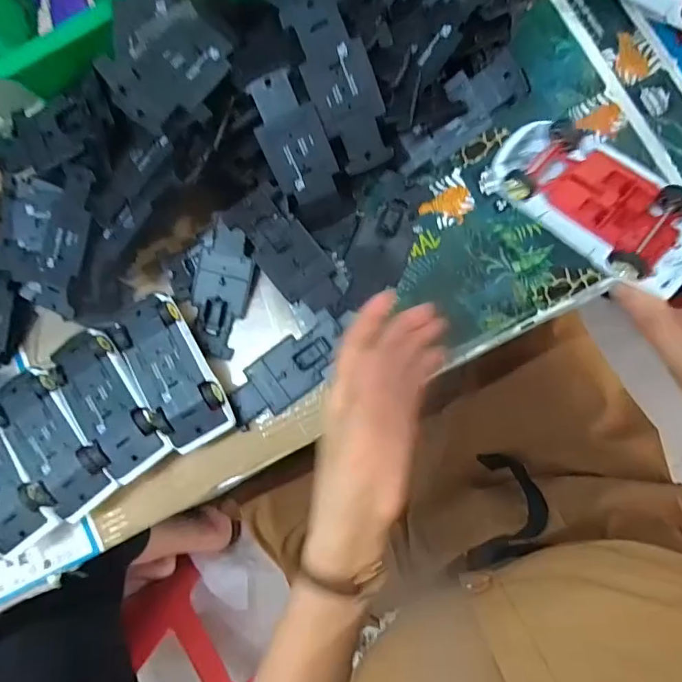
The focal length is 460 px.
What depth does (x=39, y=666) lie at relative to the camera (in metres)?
0.55

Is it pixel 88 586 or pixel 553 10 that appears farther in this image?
pixel 88 586

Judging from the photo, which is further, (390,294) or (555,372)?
(555,372)

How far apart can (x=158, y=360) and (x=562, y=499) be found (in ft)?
1.23

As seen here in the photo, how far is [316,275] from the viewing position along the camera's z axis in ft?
1.26

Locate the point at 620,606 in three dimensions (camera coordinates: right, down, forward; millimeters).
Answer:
(132, 125, 216)

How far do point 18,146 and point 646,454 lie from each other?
69.6cm

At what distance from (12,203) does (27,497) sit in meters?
0.25

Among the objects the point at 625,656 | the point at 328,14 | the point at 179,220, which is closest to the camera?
the point at 625,656

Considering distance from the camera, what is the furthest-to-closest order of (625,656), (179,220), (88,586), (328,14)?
1. (88,586)
2. (179,220)
3. (328,14)
4. (625,656)

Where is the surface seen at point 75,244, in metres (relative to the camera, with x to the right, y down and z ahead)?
(-0.215, -0.078, 0.371)

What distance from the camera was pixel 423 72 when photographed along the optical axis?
0.35 m

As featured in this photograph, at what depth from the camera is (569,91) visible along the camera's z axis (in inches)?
15.15

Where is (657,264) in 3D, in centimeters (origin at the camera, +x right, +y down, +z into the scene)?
(19.0, -4.6, 27.5)

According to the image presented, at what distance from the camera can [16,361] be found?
0.41 meters

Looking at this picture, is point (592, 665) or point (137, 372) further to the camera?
point (137, 372)

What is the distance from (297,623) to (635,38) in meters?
0.53

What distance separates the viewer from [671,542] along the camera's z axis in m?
0.42

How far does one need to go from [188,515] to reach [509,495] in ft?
2.66

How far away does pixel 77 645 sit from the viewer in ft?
1.88

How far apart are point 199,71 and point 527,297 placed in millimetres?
312

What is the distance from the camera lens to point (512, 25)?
14.60 inches

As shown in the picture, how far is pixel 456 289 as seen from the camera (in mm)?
388
